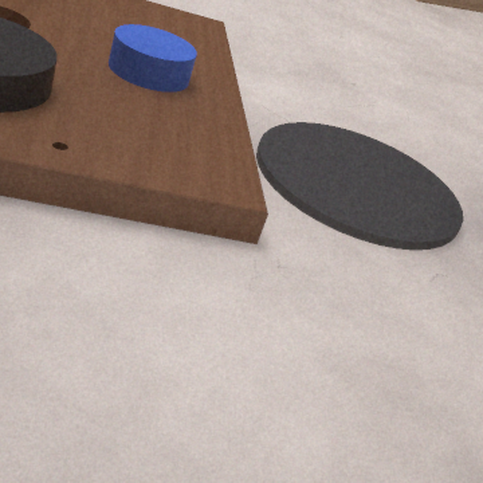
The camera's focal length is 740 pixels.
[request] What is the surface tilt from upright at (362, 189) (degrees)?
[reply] 90°
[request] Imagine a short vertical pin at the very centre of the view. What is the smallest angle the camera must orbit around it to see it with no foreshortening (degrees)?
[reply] 32°
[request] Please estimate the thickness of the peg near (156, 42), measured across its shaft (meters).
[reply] 0.034 m
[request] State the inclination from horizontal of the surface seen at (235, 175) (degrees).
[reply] 0°
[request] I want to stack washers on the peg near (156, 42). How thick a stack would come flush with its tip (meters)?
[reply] 0.014 m
